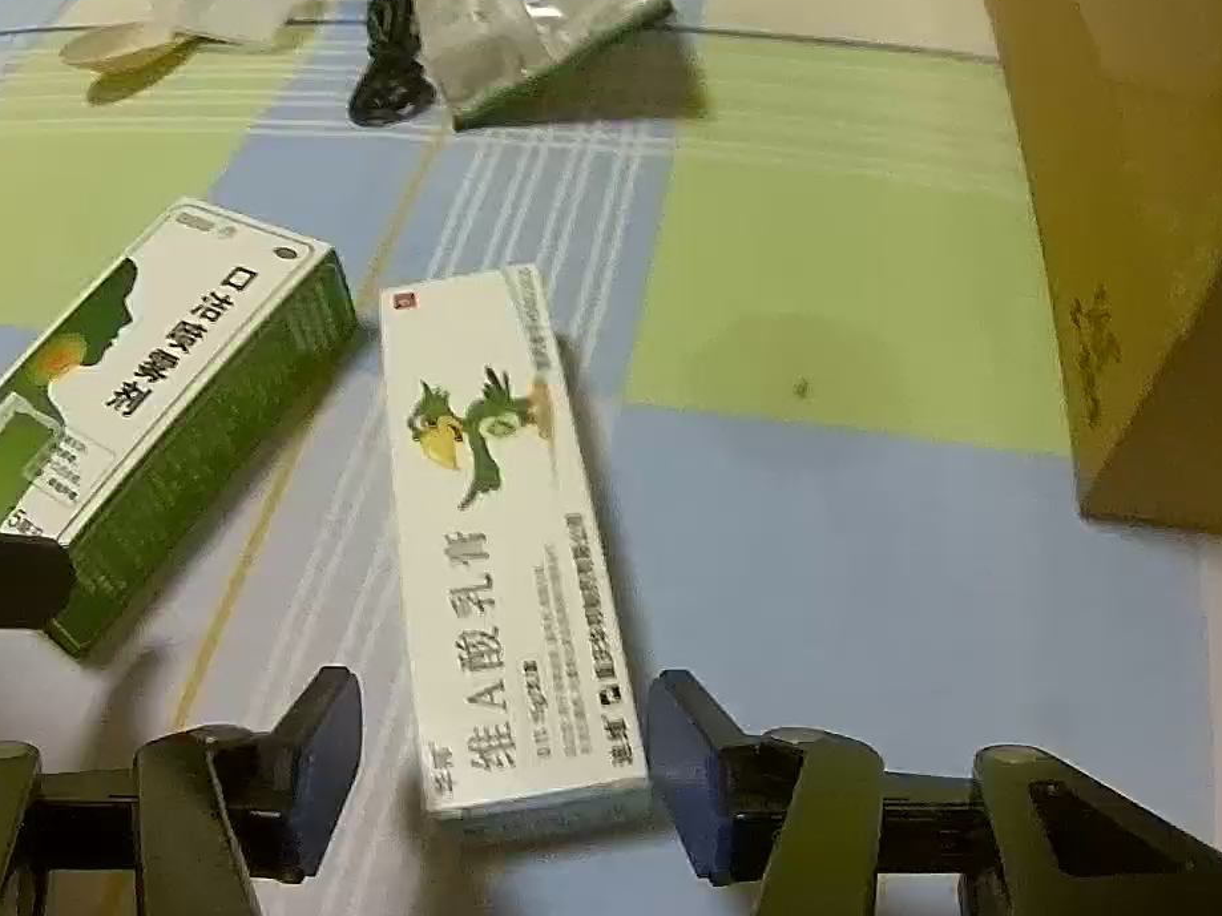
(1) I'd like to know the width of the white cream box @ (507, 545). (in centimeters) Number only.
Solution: 3.5
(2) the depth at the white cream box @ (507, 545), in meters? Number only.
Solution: 0.167
